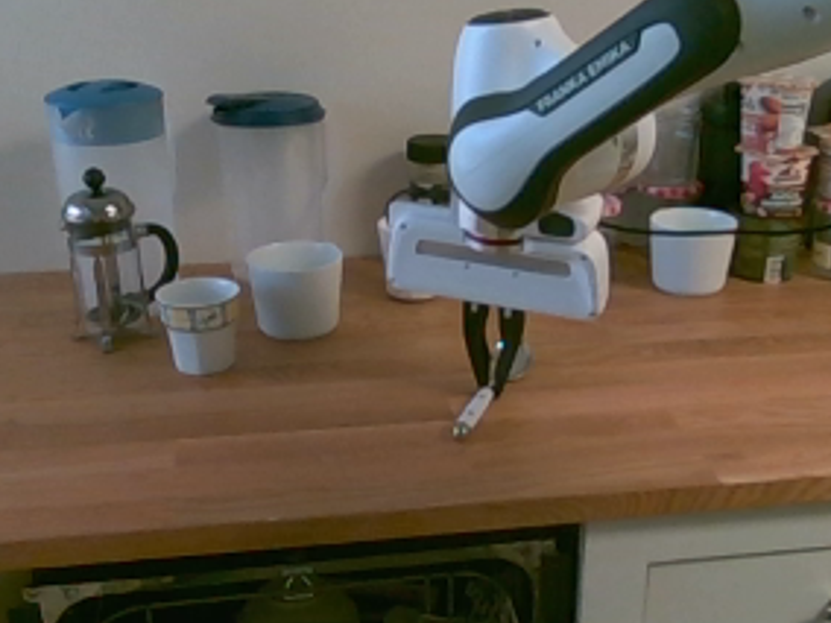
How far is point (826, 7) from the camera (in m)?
0.700
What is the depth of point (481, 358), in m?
1.093
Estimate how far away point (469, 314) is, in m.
1.074
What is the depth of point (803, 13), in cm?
70.7
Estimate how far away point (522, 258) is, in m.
1.023
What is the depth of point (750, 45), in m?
0.723
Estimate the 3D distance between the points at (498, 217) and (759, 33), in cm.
22.5
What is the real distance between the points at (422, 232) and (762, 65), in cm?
37.8
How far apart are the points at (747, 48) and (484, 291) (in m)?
0.378
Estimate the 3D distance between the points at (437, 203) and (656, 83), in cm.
32.7
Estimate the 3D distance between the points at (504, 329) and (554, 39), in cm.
26.9
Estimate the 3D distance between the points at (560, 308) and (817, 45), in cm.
35.8
